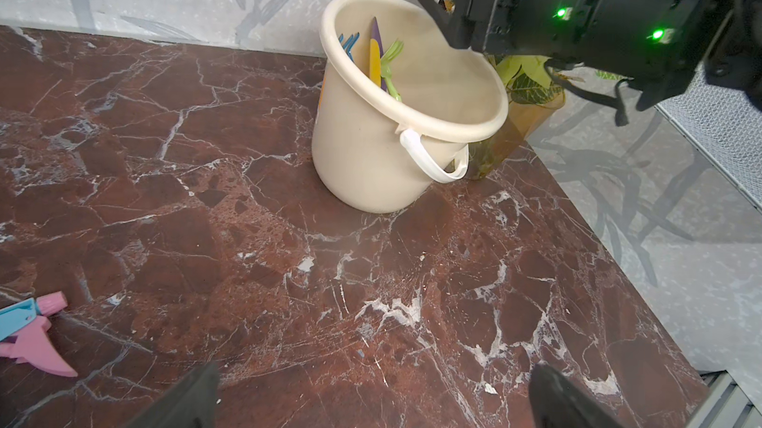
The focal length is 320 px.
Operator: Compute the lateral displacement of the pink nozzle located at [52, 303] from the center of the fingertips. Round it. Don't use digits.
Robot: left by twenty-five centimetres
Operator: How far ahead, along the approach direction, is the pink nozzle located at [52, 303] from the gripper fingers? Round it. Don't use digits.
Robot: thirteen centimetres
